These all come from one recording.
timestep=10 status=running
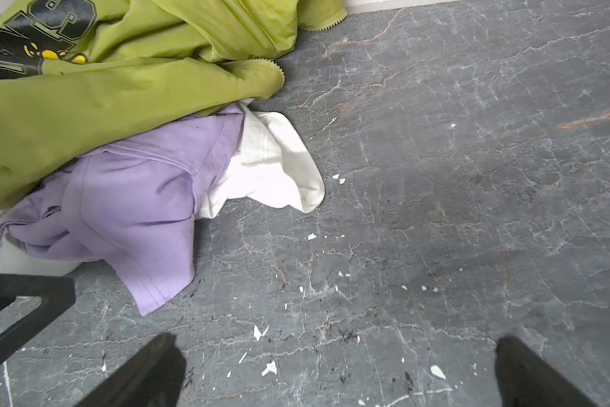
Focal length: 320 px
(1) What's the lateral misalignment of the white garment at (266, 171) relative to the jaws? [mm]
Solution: Around 56 mm to the left.
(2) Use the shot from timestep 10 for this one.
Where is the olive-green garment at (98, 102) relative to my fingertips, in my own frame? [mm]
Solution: Head 176 mm to the left, 19 mm up and 174 mm forward.
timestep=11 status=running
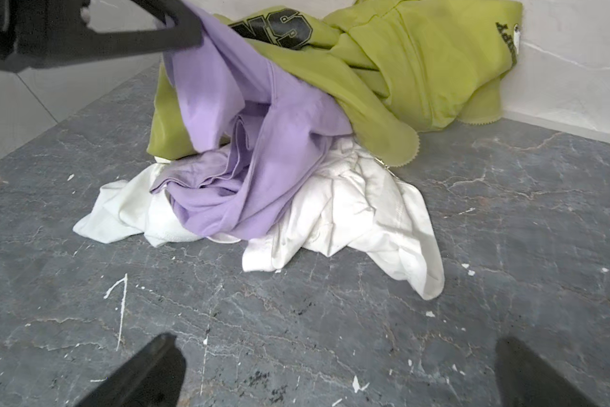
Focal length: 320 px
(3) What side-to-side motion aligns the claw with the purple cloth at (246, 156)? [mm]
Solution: It comes to 75 mm to the left.
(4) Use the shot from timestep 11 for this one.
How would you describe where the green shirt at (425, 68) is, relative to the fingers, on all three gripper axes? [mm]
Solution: 92 mm to the right, 23 mm up and 269 mm forward to reach the green shirt at (425, 68).
